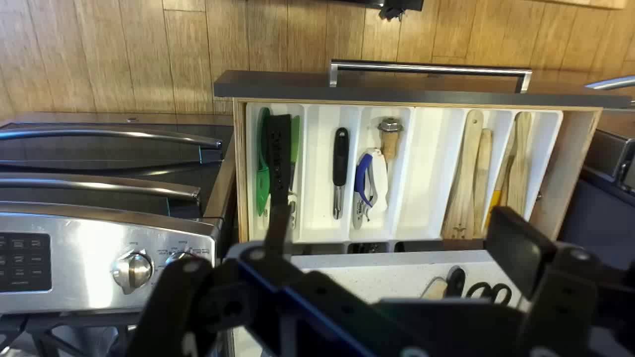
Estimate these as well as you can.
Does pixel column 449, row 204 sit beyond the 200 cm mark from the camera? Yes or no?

No

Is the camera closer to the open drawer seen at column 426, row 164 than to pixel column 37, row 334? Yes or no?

No

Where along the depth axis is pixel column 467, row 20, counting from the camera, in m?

0.849 m

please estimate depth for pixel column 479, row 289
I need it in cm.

68.1 cm

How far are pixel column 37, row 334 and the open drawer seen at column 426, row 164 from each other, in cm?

72.4 cm

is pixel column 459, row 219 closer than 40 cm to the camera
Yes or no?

No

